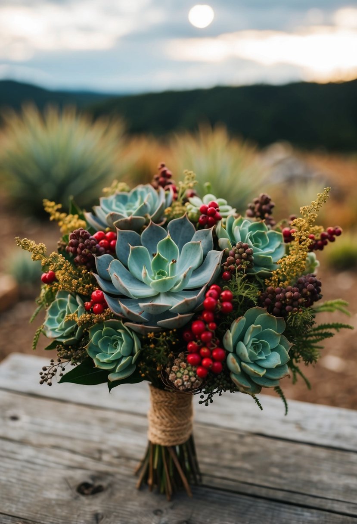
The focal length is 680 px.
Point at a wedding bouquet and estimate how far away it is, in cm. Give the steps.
Pixel: (181, 303)
Edges: (34, 313), (340, 300)
Size in the image = sqrt((340 - 34)^2 + (313 - 300)^2) = 306 px
Real size: about 28.6 cm
Depth = focal length * real size / size in the image = 680 * 28.6 / 306 = 63.6 cm
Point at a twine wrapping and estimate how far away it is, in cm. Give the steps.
Pixel: (169, 417)
Edges: (168, 391), (171, 445)
Size in the image = sqrt((171 - 168)^2 + (445 - 391)^2) = 54 px
Real size: about 5.9 cm
Depth = focal length * real size / size in the image = 680 * 5.9 / 54 = 74.3 cm
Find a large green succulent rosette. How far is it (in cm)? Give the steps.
Pixel: (159, 274)
Edges: (108, 304), (212, 241)
Size in the image = sqrt((212 - 108)^2 + (304 - 241)^2) = 122 px
Real size: about 11.3 cm
Depth = focal length * real size / size in the image = 680 * 11.3 / 122 = 63.0 cm
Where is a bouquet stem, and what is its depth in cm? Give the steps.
Pixel: (169, 445)
Edges: (169, 500), (170, 392)
Size in the image = sqrt((170 - 169)^2 + (500 - 392)^2) = 108 px
Real size: about 12.0 cm
Depth = focal length * real size / size in the image = 680 * 12.0 / 108 = 75.6 cm
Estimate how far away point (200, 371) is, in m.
0.587
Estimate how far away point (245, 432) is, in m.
0.880
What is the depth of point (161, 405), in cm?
73.9
